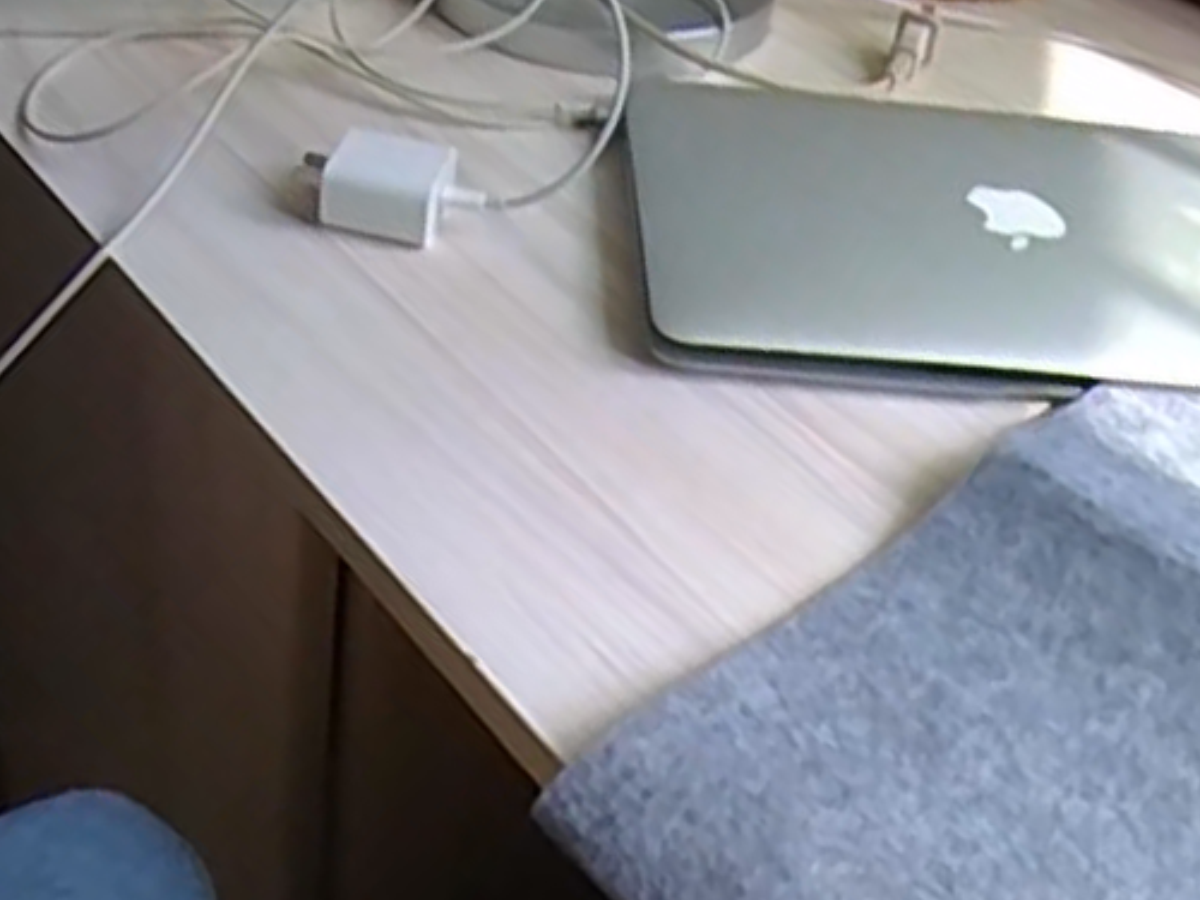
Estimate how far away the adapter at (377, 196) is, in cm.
54.9
